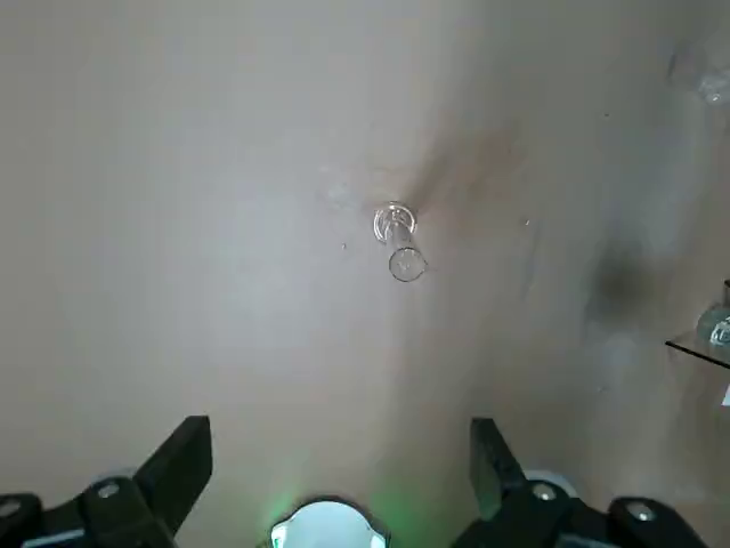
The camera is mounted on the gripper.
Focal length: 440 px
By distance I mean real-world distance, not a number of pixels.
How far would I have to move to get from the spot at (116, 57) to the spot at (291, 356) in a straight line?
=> About 45.4 centimetres
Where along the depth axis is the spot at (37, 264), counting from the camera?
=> About 62.2 centimetres
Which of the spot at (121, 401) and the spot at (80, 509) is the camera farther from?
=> The spot at (121, 401)
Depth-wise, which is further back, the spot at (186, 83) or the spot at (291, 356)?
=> The spot at (291, 356)
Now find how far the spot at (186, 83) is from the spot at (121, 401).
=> About 47.8 centimetres
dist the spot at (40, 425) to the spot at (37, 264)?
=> About 26.6 centimetres
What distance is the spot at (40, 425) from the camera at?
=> About 69.3 centimetres
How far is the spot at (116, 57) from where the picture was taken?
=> About 54.9 centimetres
